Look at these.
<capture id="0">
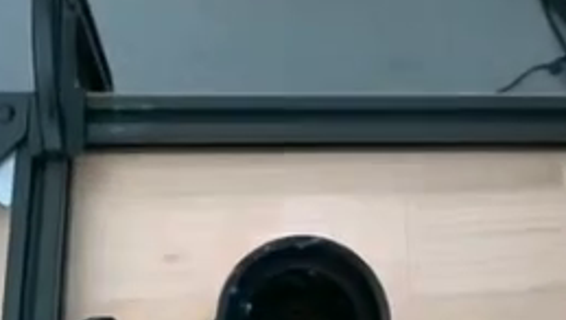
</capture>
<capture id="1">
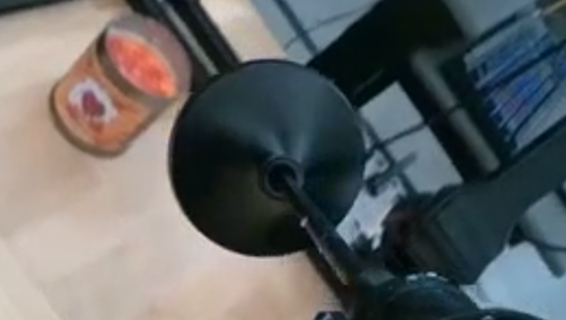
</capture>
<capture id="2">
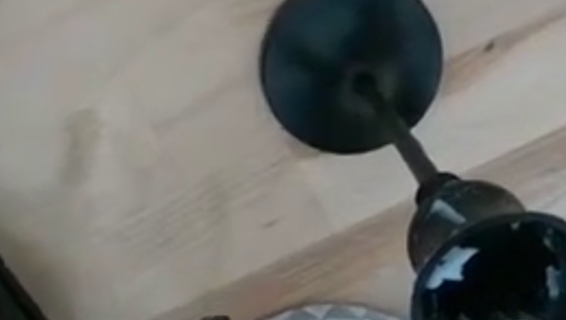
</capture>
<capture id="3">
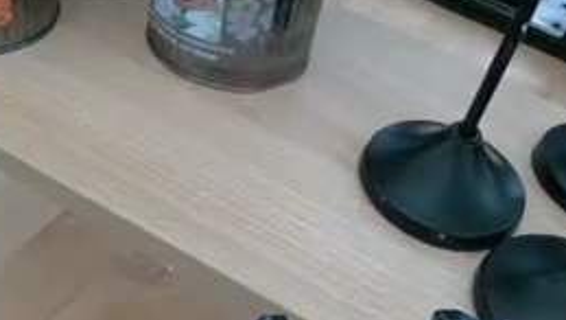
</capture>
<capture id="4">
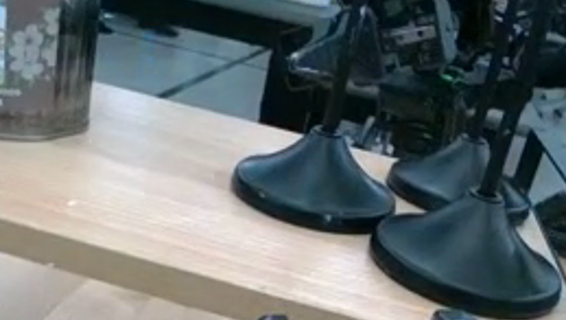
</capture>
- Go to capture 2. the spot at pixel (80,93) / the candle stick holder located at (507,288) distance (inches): 7.6
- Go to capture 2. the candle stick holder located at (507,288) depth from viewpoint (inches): 4.8
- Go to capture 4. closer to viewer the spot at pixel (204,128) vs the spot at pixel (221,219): spot at pixel (221,219)
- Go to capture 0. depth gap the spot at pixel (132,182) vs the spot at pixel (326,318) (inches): 6.4
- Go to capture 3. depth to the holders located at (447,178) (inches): 10.5
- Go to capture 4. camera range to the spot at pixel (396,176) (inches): 12.8
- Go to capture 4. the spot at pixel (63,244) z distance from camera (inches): 8.4
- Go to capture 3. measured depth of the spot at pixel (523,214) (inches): 11.2
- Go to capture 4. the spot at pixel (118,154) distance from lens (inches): 11.6
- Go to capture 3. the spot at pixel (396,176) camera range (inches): 10.6
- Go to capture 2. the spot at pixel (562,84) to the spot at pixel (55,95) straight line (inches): 7.7
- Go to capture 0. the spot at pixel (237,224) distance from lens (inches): 12.1
